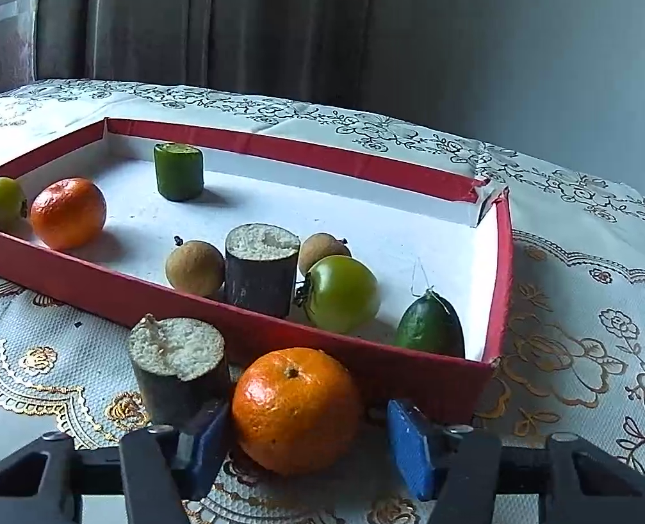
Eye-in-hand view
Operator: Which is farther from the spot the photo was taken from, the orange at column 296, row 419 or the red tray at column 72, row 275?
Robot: The red tray
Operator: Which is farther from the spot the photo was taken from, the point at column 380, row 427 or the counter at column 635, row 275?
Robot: The counter at column 635, row 275
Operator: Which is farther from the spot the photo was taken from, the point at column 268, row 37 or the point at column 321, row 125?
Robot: The point at column 268, row 37
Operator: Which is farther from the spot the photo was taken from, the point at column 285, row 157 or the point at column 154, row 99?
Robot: The point at column 154, row 99
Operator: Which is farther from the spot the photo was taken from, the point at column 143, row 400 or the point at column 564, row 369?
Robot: The point at column 564, row 369
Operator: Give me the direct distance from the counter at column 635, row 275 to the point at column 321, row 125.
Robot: 33.3 cm
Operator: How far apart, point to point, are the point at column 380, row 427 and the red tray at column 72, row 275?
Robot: 14.7 cm
